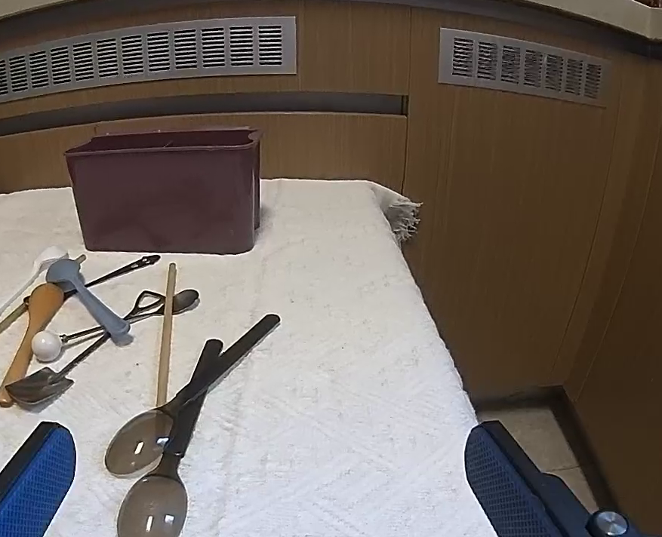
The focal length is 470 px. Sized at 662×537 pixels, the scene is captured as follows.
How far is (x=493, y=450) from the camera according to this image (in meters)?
0.097

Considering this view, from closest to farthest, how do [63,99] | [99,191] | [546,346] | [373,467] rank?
1. [373,467]
2. [99,191]
3. [63,99]
4. [546,346]

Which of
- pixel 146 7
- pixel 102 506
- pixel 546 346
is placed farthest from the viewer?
pixel 546 346

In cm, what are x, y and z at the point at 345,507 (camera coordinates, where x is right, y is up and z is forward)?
(1.0, -11.6, 20.5)

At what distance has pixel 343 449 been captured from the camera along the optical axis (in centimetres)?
23.9

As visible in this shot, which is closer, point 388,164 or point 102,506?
point 102,506

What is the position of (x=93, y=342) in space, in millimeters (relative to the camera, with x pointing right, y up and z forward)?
(-172, -54, 305)

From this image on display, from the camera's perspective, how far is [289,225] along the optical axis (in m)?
0.496

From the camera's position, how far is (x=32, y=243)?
1.441 ft

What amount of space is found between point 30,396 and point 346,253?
302mm

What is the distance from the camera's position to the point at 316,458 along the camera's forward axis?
232 mm

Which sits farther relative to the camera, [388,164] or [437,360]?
[388,164]

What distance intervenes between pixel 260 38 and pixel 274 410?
19.24 inches

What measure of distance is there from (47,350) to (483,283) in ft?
2.162

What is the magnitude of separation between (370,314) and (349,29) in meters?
0.405

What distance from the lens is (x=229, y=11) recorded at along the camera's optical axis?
1.753ft

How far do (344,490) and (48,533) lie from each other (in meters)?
0.151

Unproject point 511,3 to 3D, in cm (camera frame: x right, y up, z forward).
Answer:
(26.4, 37.0, 54.3)

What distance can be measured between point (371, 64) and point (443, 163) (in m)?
0.175

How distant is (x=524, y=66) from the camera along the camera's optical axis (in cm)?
59.0

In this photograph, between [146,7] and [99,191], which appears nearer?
[99,191]

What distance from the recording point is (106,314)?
0.317 metres

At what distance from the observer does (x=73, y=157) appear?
0.383 metres
